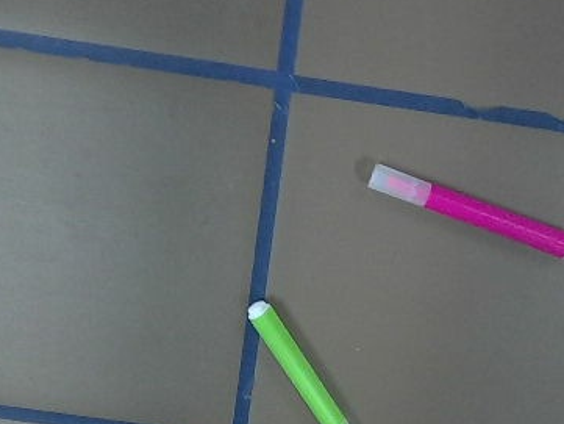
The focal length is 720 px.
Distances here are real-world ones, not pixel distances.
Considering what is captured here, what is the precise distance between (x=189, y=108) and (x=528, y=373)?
26.9cm

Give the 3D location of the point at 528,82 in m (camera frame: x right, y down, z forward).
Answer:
(0.143, -0.076, 0.409)

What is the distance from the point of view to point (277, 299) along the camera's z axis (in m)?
0.458

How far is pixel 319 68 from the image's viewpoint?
42.2cm

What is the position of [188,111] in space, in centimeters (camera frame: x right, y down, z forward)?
(-5.4, -5.9, 43.7)

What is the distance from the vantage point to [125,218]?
45.8 centimetres

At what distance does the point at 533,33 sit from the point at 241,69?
0.169 metres

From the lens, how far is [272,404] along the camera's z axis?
18.73 inches

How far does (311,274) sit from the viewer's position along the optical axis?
45.2cm

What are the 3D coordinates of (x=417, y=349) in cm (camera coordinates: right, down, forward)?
(8.7, 8.8, 45.6)

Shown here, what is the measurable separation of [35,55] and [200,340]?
7.73 inches

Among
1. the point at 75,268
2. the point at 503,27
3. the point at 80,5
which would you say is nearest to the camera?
the point at 503,27

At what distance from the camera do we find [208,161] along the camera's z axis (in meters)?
0.443

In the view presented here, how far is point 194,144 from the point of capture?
441 millimetres

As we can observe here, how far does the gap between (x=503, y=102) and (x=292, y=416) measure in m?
0.243

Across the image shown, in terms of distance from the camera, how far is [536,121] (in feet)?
1.355

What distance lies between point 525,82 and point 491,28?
0.037 m

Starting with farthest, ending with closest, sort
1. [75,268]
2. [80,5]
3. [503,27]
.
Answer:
[75,268] > [80,5] > [503,27]

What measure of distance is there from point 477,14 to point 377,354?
0.217 meters

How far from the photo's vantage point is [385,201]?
0.435 metres

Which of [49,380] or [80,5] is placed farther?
[49,380]

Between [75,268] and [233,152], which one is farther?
[75,268]

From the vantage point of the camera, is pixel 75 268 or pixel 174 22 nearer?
pixel 174 22
